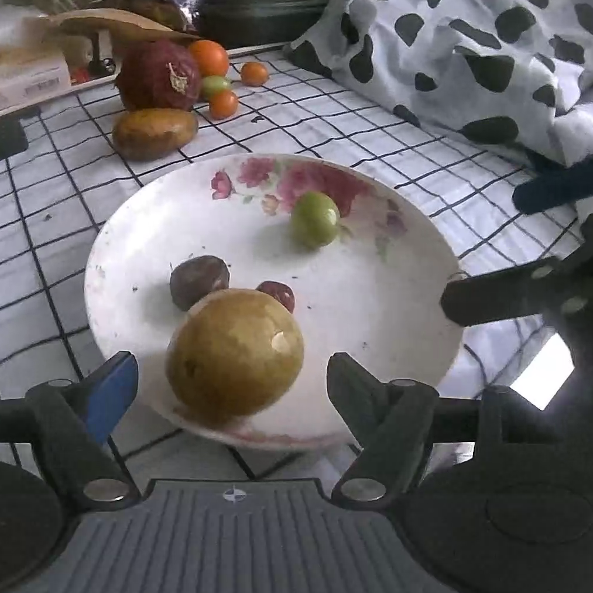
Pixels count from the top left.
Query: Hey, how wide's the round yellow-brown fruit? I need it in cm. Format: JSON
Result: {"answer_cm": 5.4}
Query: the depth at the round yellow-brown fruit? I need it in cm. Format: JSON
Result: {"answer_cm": 15.2}
